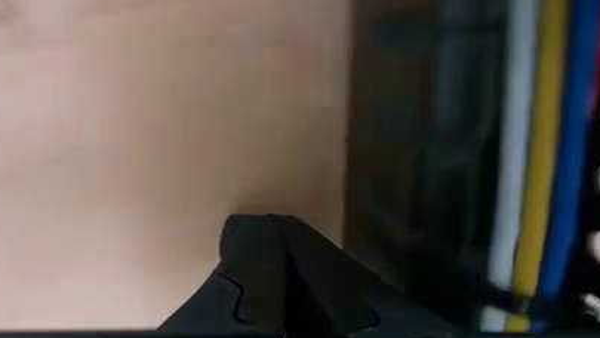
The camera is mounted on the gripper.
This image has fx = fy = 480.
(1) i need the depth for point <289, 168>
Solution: Approximately 102 millimetres
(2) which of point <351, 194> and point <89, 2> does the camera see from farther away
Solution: Point <351, 194>
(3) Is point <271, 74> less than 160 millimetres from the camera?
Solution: Yes
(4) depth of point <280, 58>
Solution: Approximately 96 millimetres
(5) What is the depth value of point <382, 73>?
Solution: Approximately 93 millimetres
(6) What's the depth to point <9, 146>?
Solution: Approximately 88 millimetres
